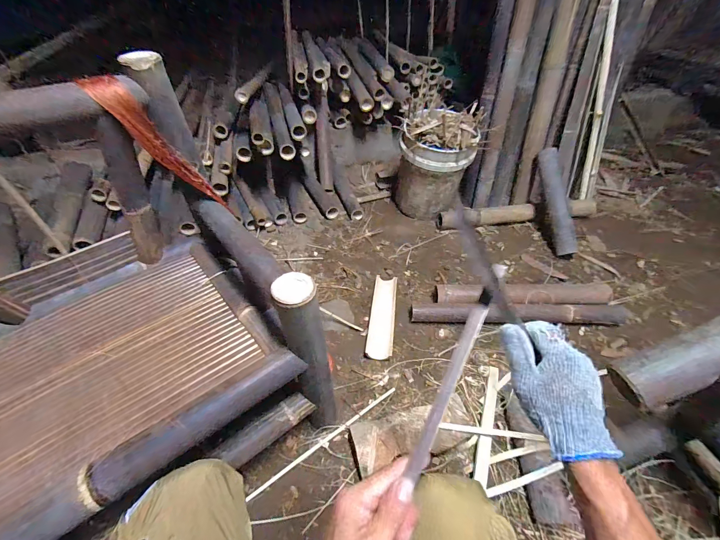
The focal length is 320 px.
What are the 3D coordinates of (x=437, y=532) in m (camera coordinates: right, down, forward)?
(0.082, 0.277, 0.335)

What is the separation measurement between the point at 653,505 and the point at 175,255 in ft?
4.08

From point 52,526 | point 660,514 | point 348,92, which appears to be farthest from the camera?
point 348,92

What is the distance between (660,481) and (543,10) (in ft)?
4.53

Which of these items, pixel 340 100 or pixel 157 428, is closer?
pixel 157 428

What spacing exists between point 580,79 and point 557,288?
86.6cm

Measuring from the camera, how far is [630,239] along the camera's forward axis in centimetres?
143.7

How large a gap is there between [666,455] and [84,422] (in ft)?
3.79

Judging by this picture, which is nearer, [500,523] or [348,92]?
[500,523]

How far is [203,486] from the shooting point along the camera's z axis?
437 millimetres

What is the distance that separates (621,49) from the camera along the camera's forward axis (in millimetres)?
1197

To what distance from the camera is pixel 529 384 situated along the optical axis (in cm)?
32.3

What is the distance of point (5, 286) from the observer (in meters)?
0.61

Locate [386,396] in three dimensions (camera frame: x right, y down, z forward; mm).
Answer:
(73, 344, 863)

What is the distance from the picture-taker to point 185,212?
2.592ft

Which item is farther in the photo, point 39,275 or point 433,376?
point 433,376

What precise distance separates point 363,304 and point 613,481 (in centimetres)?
84.1

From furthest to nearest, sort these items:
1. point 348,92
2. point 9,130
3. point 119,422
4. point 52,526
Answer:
point 348,92
point 9,130
point 119,422
point 52,526

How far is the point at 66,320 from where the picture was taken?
25.57 inches

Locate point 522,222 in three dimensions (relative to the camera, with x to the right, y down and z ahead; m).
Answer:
(0.724, -0.211, 1.409)

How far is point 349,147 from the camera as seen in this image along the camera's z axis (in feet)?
5.67

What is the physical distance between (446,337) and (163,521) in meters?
0.81

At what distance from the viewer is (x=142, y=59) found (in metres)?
0.56
